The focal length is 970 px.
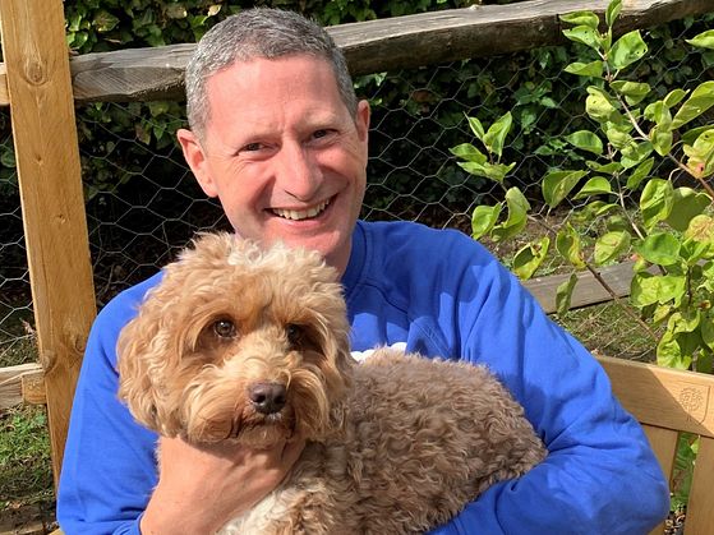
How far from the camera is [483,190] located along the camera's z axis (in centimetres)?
672

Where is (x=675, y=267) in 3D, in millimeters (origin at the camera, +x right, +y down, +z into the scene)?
(924, 0, 2853)

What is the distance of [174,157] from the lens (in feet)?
18.8

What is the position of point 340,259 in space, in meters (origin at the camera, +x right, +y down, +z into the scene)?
(-0.04, -0.02, 2.24)

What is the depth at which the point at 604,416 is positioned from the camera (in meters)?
2.10

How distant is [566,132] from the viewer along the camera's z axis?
6.68 meters

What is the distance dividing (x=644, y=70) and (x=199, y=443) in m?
5.67

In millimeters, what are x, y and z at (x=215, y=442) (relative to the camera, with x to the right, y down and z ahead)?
(-275, 340, 1883)

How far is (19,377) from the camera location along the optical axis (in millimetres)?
3418

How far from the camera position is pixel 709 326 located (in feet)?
9.67

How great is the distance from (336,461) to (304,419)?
0.21m

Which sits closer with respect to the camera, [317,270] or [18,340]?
[317,270]

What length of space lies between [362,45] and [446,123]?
2.61 m

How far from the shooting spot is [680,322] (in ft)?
9.71

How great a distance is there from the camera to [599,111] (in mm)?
2886

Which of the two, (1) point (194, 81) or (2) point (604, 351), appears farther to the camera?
(2) point (604, 351)

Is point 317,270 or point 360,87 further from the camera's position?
point 360,87

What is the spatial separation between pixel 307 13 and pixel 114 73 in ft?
8.18

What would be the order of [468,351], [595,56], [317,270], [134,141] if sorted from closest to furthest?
[317,270] → [468,351] → [134,141] → [595,56]

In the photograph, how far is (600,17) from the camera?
13.7ft

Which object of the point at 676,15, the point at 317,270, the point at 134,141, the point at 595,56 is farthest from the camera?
the point at 595,56

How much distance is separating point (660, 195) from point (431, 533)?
4.19ft

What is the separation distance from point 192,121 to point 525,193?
15.9 ft
